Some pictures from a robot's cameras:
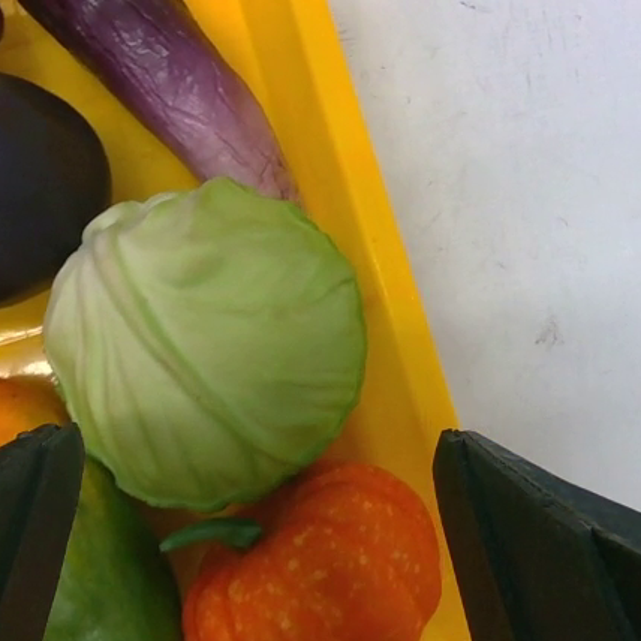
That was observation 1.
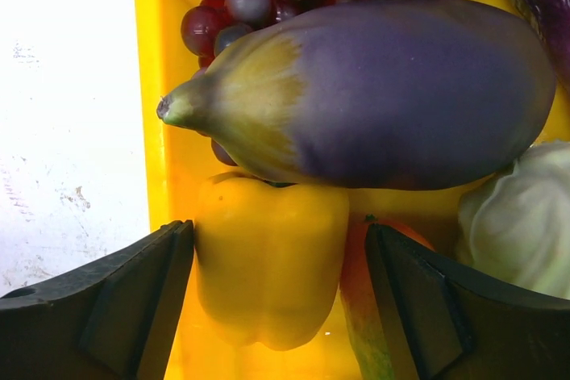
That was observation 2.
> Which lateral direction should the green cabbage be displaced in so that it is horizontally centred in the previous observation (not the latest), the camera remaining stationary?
right
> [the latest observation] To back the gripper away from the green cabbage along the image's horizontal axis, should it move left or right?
left
